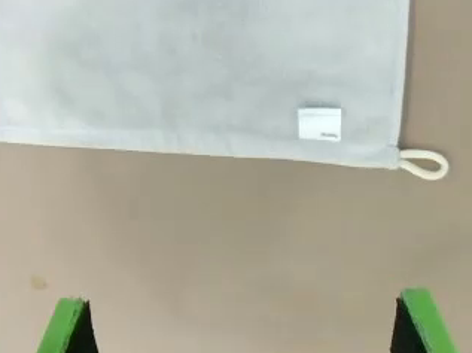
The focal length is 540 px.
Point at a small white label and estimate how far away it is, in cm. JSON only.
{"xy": [320, 122], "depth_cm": 38.8}
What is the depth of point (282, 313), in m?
0.449
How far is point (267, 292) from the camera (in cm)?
44.5
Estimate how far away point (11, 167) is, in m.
0.475
